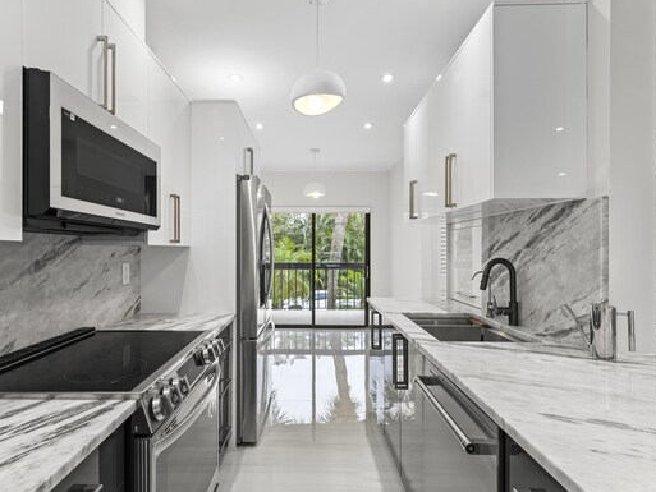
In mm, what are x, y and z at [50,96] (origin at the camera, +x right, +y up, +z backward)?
(-752, 406, -1212)

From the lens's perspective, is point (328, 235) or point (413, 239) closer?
point (413, 239)

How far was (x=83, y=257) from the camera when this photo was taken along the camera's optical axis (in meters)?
2.13

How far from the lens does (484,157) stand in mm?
1890

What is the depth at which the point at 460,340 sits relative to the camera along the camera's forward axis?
2.63 m

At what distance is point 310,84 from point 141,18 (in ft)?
3.26

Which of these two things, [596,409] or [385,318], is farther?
[385,318]

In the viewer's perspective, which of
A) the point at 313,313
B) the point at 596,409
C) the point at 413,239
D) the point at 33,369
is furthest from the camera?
the point at 313,313

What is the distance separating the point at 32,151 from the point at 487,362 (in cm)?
152

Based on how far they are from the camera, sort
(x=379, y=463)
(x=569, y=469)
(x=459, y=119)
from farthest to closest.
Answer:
1. (x=379, y=463)
2. (x=459, y=119)
3. (x=569, y=469)

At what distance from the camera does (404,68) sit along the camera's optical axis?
353 cm

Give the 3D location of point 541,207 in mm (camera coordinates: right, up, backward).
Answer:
(1001, 181, -2216)

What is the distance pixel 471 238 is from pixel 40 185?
2.79 m

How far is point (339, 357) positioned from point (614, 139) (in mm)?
4244

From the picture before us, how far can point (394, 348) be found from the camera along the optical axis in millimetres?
2346

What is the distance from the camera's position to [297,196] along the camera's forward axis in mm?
7597

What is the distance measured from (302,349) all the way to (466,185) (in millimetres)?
4213

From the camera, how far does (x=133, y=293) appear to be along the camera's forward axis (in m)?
2.73

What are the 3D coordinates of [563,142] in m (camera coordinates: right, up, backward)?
(0.90, 0.40, -1.80)

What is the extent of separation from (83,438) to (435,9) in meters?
2.79

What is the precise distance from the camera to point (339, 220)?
304 inches

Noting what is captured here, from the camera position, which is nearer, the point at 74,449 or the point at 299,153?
the point at 74,449

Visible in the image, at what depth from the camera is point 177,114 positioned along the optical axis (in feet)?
8.42
